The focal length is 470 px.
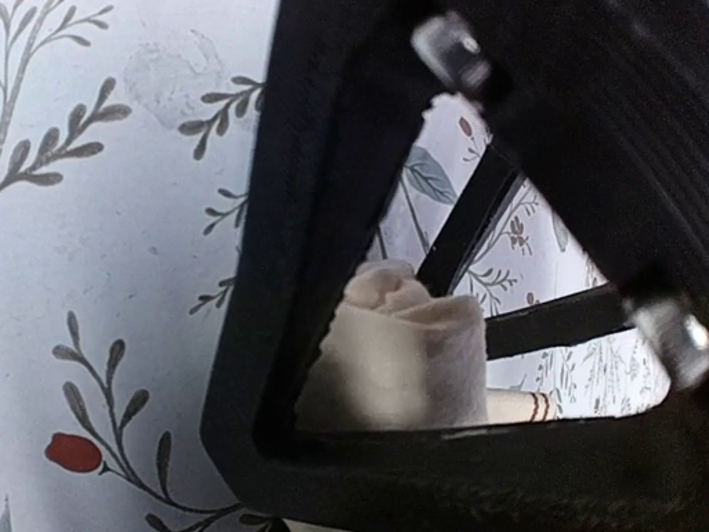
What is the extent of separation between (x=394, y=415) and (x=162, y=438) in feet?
0.154

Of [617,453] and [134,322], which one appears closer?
[617,453]

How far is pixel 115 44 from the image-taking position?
0.246ft

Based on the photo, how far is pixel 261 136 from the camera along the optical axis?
40 mm

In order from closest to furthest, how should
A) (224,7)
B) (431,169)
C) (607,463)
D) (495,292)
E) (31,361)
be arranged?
(607,463) < (31,361) < (224,7) < (431,169) < (495,292)

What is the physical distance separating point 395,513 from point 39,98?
0.274 feet

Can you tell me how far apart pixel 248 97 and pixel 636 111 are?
8.7 cm

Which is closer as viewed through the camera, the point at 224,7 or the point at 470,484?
the point at 470,484

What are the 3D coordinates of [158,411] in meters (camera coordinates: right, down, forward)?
(-0.037, 0.027, 0.081)

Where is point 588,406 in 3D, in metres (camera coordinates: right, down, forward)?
(0.141, 0.083, 0.250)

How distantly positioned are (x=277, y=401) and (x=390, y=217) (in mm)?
79

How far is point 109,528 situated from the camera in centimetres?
7.1

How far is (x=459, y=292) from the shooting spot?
0.149m

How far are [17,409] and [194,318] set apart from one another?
38 mm

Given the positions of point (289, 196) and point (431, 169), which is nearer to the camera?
point (289, 196)

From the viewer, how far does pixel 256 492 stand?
0.061 m

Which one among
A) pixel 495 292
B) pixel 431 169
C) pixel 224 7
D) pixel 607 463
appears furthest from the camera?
pixel 495 292

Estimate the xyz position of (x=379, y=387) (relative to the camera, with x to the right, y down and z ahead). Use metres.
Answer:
(0.004, 0.017, 0.065)

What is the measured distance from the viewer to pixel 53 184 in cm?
6.8

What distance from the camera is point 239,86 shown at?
0.095 meters

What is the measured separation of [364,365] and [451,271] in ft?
0.183

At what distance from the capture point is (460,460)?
4.2cm

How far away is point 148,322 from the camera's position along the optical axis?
8.0cm
